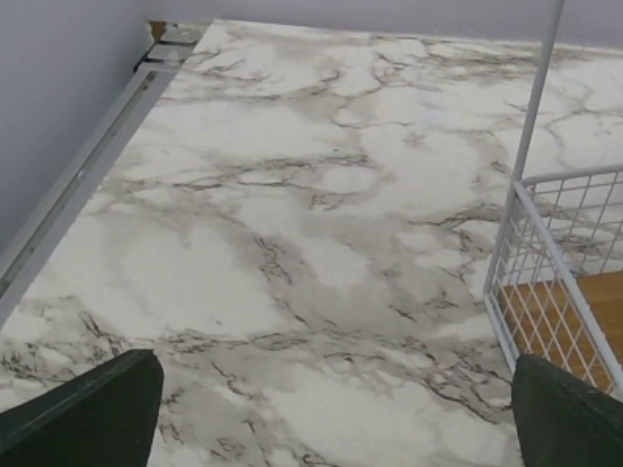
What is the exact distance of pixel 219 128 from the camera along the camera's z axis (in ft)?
1.461

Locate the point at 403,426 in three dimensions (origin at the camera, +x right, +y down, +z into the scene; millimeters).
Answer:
(42, 89, 275)

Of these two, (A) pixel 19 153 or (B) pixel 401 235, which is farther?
(A) pixel 19 153

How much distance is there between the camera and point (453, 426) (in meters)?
0.273

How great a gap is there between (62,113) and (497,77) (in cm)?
32.3

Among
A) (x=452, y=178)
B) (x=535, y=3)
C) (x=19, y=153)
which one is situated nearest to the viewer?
(x=452, y=178)

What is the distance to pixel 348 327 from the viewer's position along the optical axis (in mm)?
317

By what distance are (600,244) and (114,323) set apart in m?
0.275

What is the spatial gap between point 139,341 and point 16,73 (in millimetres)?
211

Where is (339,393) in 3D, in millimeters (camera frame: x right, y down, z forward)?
(13, 77, 290)

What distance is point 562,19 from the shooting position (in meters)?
0.506

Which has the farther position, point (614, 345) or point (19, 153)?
point (19, 153)

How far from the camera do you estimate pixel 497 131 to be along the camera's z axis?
0.428m

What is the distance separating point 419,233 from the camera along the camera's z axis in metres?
0.362

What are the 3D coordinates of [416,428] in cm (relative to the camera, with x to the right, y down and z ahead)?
(4.8, 9.0, 27.4)

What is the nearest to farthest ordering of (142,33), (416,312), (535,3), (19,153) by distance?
(416,312), (19,153), (535,3), (142,33)

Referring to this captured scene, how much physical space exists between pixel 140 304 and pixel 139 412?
8.13 inches

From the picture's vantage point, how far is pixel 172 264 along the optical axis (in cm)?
35.5

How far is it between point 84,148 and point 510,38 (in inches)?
13.76

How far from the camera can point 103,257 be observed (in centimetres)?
36.3

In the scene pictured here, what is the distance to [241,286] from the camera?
34.0 centimetres

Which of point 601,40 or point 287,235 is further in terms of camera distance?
point 601,40

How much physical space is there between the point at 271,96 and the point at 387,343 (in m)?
0.235
